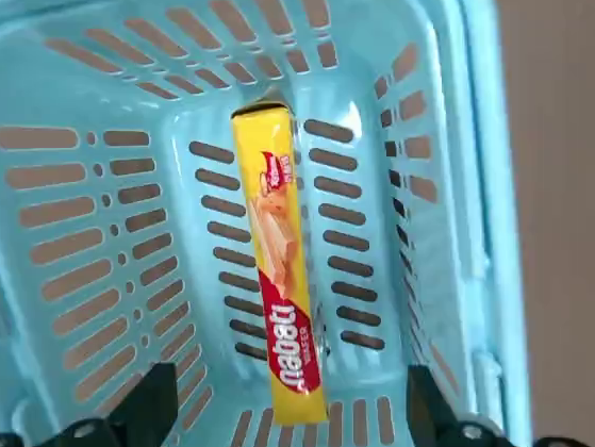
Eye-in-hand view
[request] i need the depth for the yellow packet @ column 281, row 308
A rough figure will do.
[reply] 24 cm
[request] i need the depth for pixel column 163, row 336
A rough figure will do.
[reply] 30 cm
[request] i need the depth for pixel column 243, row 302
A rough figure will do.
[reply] 35 cm
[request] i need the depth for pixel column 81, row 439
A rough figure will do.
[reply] 9 cm
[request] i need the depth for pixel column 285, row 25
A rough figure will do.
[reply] 21 cm
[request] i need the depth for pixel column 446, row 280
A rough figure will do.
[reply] 18 cm
